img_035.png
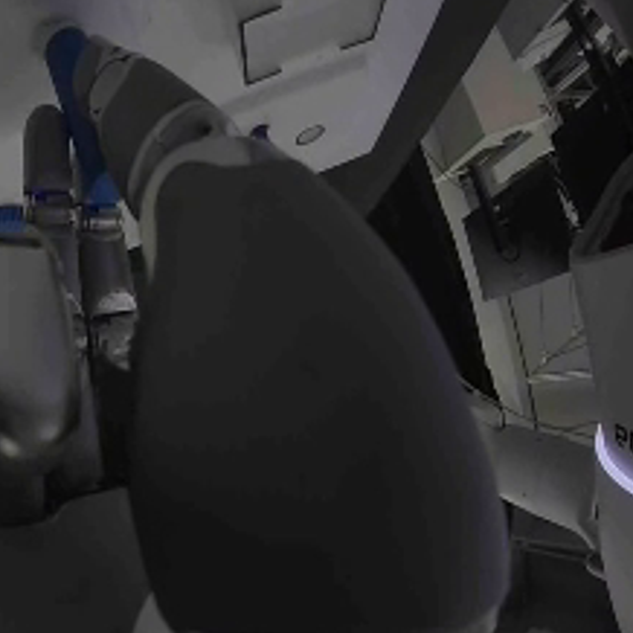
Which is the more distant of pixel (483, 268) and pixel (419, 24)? Out of pixel (483, 268) and pixel (419, 24), the one further from the camera is pixel (483, 268).
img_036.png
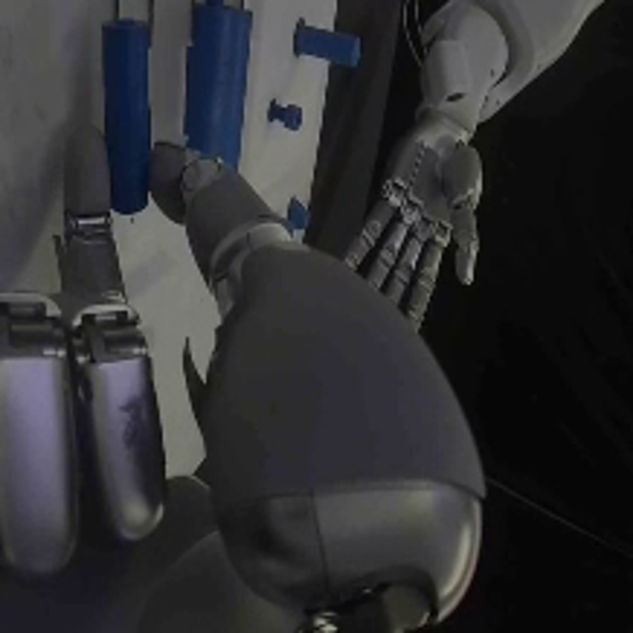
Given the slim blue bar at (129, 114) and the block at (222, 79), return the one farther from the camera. Of the slim blue bar at (129, 114) and the block at (222, 79), the more remote from the camera is the block.
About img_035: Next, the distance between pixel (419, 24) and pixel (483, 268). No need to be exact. The straight-line distance between pixel (419, 24) and pixel (483, 268) is 1.81 meters.
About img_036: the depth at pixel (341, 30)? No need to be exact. Pixel (341, 30) is at a depth of 0.35 meters.
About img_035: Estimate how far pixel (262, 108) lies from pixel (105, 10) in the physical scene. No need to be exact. The actual distance between pixel (105, 10) and pixel (262, 108) is close to 0.12 meters.
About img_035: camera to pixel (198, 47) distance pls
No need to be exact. Pixel (198, 47) lies at roughly 0.15 meters from the camera.
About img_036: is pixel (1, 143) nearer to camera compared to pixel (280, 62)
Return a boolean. true
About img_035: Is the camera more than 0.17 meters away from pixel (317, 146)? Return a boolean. true
